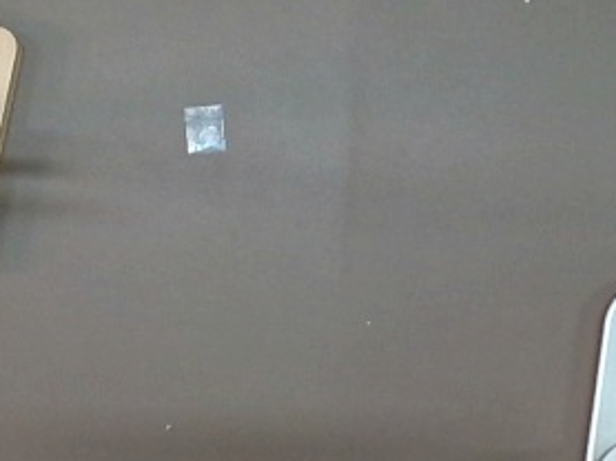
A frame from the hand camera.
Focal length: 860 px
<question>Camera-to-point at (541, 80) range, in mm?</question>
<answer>approximately 566 millimetres</answer>
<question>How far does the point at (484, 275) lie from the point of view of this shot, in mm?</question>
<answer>approximately 560 millimetres</answer>
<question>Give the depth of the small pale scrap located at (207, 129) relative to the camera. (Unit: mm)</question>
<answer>approximately 555 millimetres</answer>
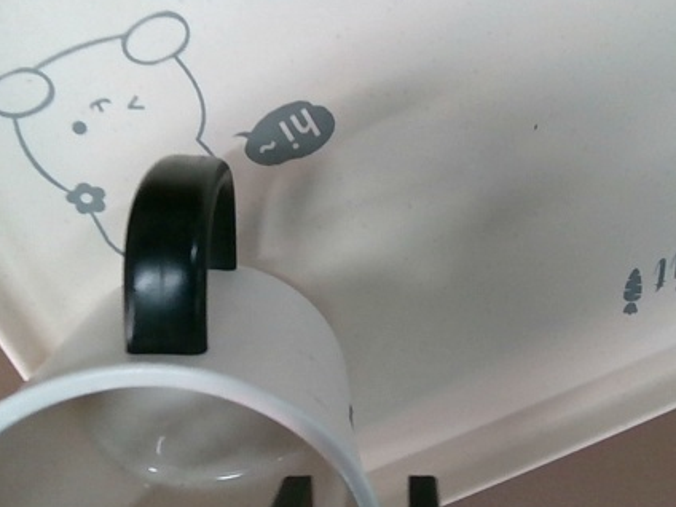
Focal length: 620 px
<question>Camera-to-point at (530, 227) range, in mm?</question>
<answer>approximately 202 millimetres</answer>
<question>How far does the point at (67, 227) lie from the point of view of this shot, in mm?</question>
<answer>approximately 194 millimetres</answer>
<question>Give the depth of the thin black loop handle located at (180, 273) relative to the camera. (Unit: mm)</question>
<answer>approximately 124 millimetres</answer>
